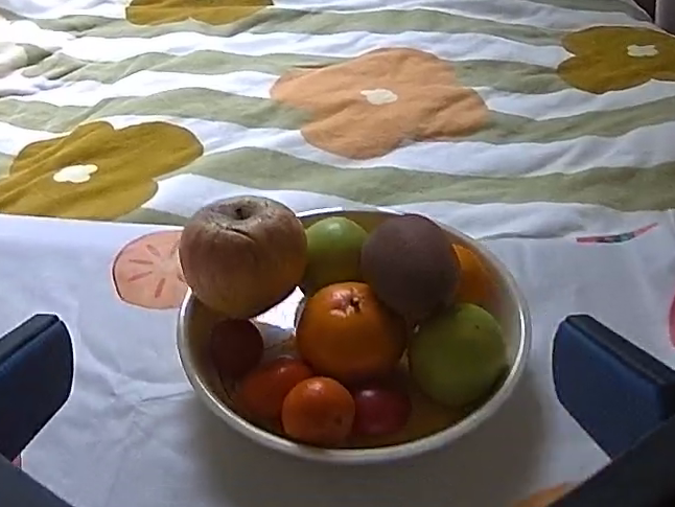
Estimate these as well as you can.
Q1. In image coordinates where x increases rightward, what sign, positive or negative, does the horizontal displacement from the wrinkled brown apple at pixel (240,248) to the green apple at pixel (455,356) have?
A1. positive

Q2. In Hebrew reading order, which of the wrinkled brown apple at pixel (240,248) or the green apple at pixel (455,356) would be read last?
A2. the wrinkled brown apple

